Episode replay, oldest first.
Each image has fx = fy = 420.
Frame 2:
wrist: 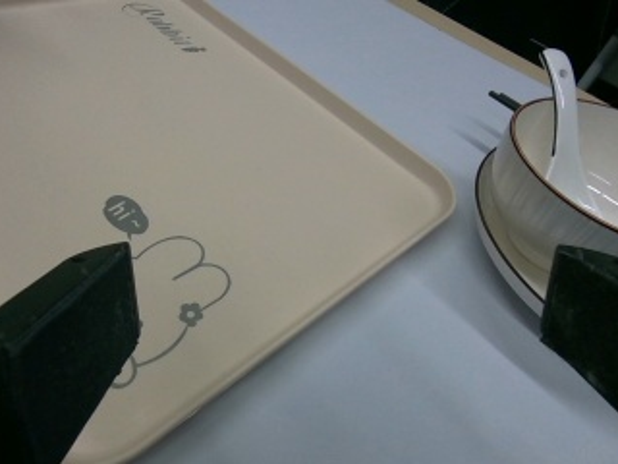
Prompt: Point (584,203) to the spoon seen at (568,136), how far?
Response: 41 mm.

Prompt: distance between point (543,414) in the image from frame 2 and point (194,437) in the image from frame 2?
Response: 161 mm.

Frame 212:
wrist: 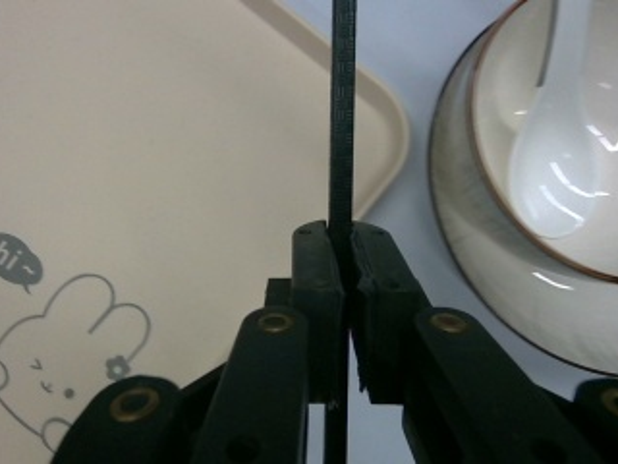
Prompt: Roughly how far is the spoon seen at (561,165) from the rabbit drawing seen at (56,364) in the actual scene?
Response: 247 mm.

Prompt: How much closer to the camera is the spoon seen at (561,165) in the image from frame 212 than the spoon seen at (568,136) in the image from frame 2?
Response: 60 mm.

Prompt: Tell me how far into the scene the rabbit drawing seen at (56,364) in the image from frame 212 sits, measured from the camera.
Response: 192 mm.

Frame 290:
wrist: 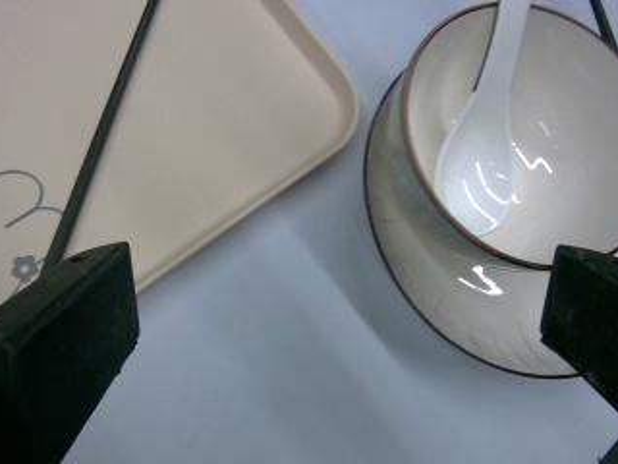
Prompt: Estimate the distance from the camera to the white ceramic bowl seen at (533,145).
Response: 219 mm.

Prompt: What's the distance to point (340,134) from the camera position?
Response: 227 mm.

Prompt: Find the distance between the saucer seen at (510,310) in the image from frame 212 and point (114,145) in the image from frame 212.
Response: 203 mm.

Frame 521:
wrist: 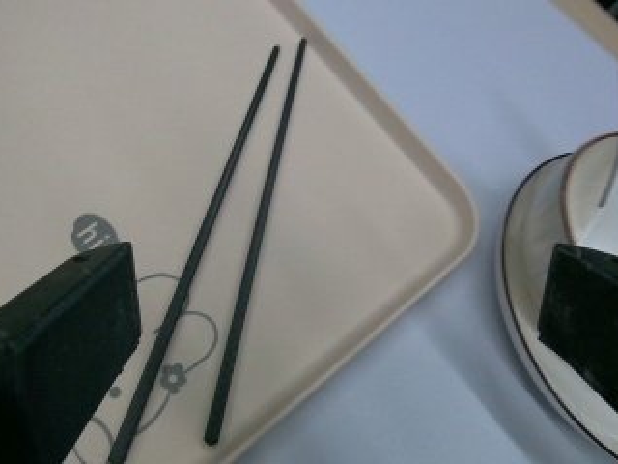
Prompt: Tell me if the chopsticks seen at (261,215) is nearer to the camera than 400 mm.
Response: Yes.

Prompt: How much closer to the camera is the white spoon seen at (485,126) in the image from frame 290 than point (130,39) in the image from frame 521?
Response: 45 mm.

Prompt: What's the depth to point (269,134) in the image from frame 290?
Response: 222 mm.

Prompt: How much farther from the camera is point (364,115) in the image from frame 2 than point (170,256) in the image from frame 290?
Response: 107 mm.

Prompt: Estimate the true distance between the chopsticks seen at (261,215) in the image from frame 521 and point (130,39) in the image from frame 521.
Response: 135 mm.

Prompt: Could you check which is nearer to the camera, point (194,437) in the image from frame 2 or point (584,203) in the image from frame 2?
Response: Point (194,437) in the image from frame 2.

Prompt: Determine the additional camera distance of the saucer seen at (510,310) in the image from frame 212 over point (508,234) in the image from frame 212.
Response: 35 mm.

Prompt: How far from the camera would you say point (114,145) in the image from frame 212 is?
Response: 206 mm.

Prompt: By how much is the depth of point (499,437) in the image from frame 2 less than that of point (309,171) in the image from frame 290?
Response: 38 mm.

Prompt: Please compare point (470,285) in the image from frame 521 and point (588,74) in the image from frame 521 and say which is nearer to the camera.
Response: Point (470,285) in the image from frame 521.

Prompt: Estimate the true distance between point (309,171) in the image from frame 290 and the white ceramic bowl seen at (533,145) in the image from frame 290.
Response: 117 mm.

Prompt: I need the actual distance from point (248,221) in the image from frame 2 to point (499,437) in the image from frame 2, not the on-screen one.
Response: 164 mm.

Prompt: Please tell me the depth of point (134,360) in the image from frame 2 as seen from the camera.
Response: 180 mm.

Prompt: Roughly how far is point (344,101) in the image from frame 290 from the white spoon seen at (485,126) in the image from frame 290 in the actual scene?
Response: 74 mm.

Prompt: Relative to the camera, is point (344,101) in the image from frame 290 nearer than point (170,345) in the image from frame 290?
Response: No.

